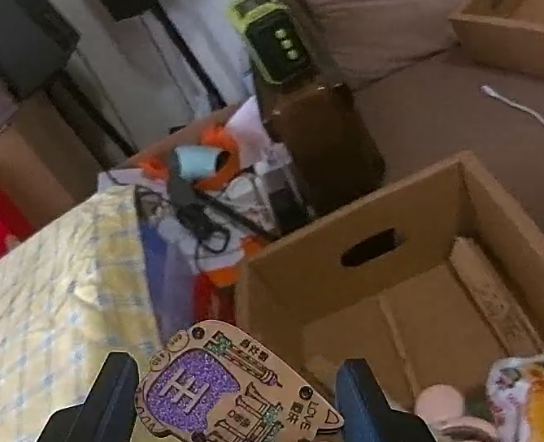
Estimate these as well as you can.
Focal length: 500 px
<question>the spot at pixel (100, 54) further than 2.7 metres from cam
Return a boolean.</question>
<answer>False</answer>
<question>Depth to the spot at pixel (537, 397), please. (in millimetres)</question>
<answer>Around 268 millimetres</answer>
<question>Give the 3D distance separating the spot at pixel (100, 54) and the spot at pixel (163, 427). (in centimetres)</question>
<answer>Around 120 centimetres</answer>
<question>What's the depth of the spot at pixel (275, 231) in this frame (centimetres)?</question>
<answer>Around 70 centimetres</answer>
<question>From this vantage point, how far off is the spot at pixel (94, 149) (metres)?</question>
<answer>Around 1.22 metres</answer>
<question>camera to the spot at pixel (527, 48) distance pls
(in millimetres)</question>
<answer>Around 571 millimetres</answer>
